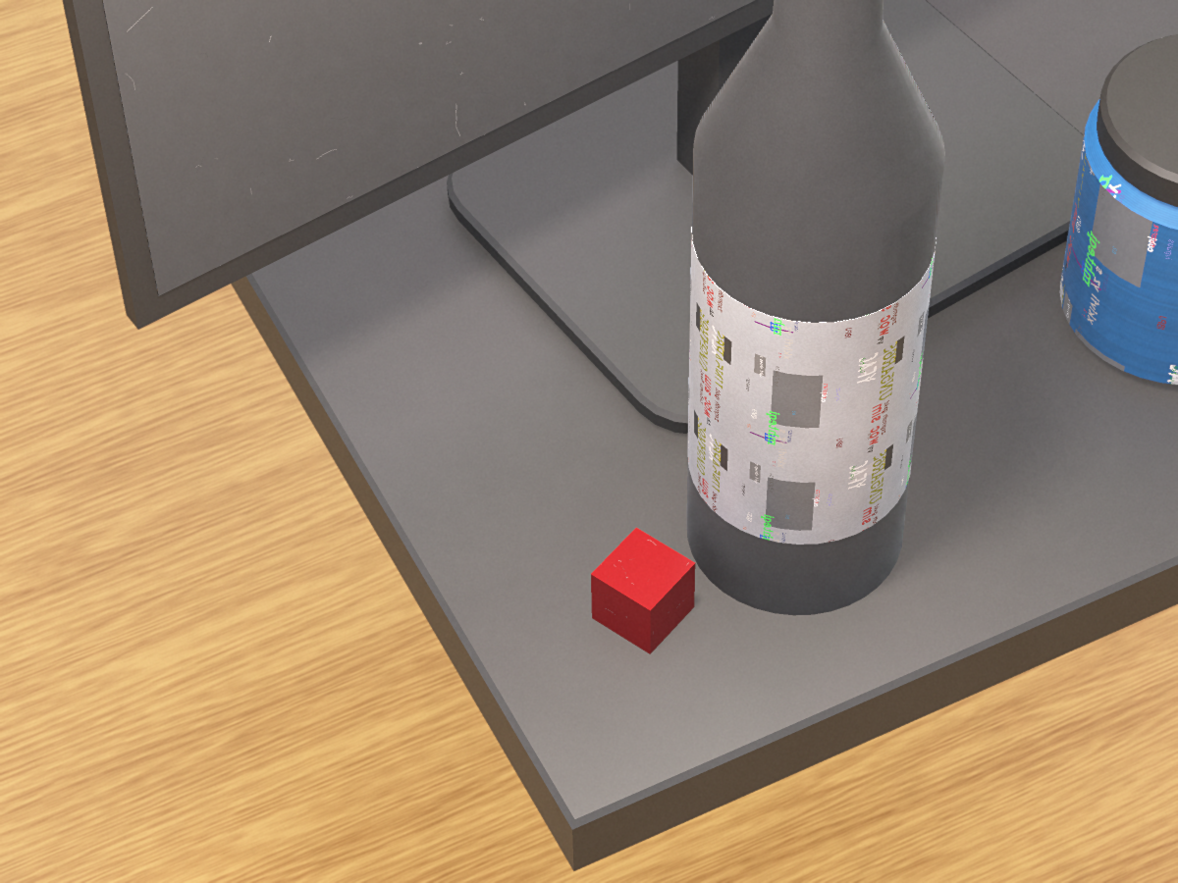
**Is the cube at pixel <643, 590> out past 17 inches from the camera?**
yes

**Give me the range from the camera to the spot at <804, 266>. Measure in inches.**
34.2

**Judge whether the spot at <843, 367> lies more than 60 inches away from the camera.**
no

